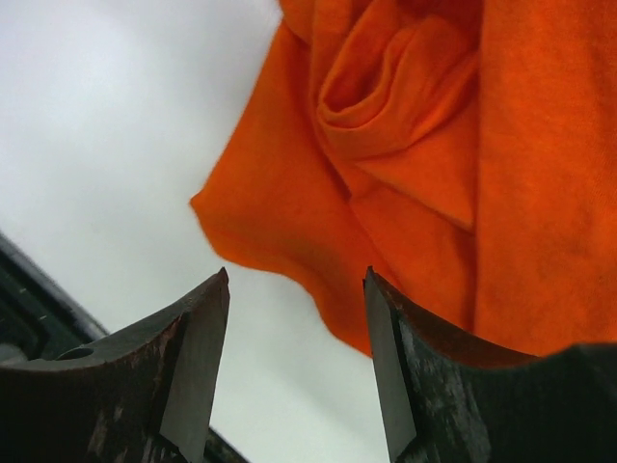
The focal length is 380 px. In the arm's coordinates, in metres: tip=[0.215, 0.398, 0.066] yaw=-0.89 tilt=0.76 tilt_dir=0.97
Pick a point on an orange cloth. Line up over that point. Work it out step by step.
Orange cloth: at (429, 142)
Spot straight below the gripper: (315, 265)
Gap right in the image ≈ 0.050 m
Gap up in the image ≈ 0.055 m
Image right, in the arm's axes = (cos(yaw), sin(yaw)) = (cos(-0.89), sin(-0.89)) = (0.629, -0.777)
Image up, in the arm's axes = (-sin(yaw), cos(yaw)) = (0.777, 0.629)
Move = gap right × image right + gap up × image up = 0.050 × (0.629, -0.777) + 0.055 × (0.777, 0.629) = (0.074, -0.004) m
New position = tip + move = (0.215, 0.398) + (0.074, -0.004) = (0.289, 0.394) m
Length of the move = √(0.074² + (-0.004)²) = 0.074 m
Lined up before moving (within 0.02 m)? 0.074 ≥ 0.02, so no
